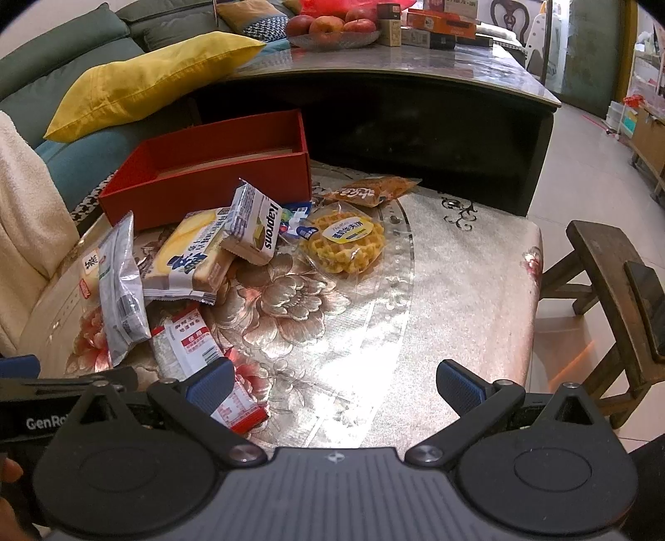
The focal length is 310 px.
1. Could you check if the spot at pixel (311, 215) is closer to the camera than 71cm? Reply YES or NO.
YES.
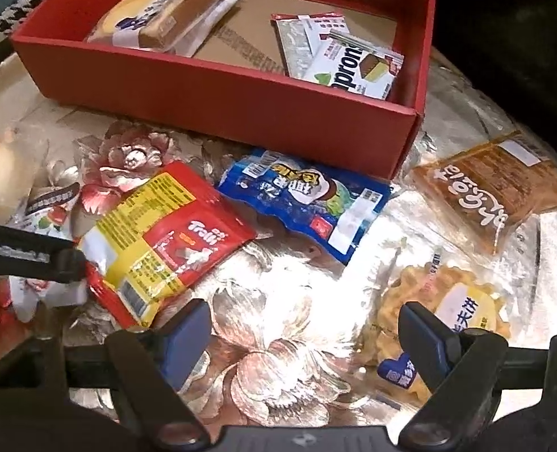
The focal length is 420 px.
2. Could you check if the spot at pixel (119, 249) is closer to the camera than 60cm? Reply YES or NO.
YES.
